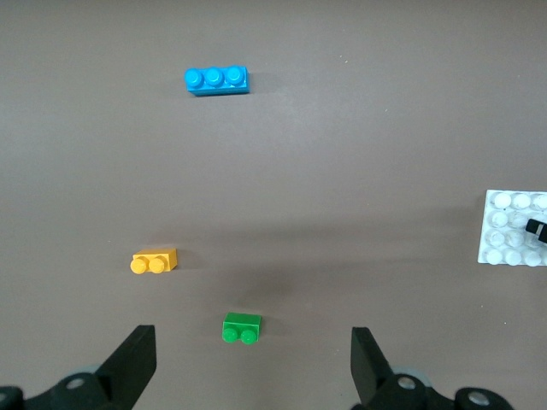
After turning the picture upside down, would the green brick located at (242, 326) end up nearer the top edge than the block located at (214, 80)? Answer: yes
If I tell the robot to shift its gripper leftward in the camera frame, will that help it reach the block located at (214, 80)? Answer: yes
